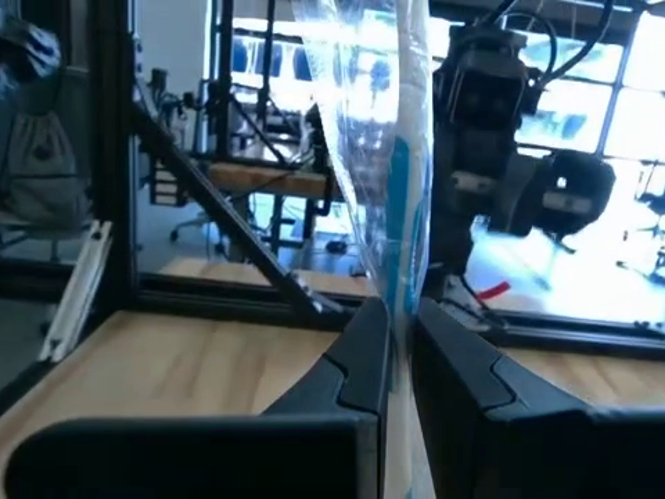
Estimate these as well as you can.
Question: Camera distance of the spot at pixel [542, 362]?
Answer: Close to 51.7 centimeters.

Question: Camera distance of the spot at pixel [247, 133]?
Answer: Close to 174.5 centimeters.

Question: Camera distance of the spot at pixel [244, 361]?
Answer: Close to 46.6 centimeters.

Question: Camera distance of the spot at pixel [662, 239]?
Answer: Close to 384.4 centimeters.

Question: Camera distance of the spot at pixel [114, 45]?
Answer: Close to 45.2 centimeters.

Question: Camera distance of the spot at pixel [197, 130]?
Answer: Close to 188.2 centimeters.

